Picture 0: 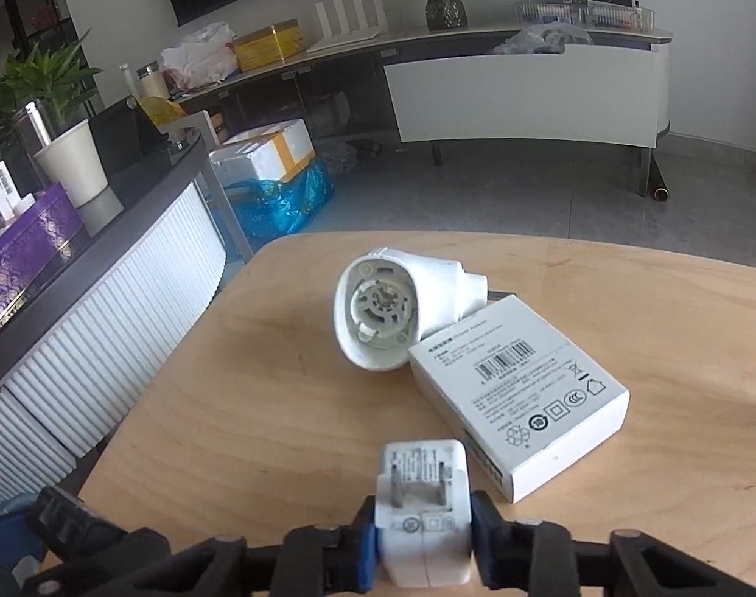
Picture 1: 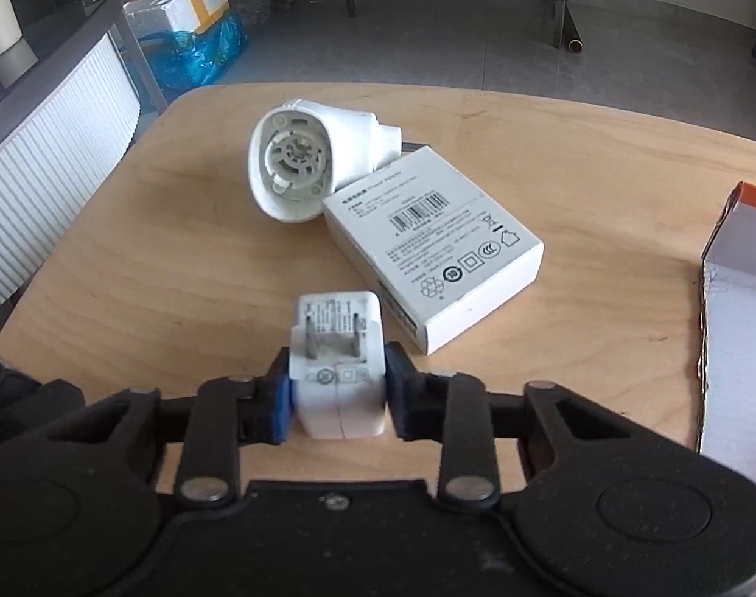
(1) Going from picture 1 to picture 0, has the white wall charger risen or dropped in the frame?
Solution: Dropped
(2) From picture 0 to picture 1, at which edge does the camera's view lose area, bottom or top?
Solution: Top
